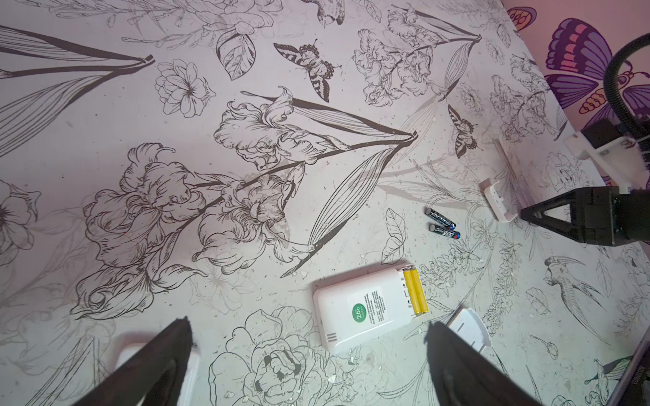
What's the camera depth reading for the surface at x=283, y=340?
about 222 mm

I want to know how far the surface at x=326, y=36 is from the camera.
about 343 mm

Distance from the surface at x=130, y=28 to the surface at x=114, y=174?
about 154 mm

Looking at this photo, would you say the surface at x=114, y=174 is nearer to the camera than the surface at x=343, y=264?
yes

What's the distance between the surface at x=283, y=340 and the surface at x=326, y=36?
about 365 mm

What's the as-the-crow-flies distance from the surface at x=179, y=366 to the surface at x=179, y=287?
about 133 mm

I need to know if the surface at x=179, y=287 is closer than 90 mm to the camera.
no

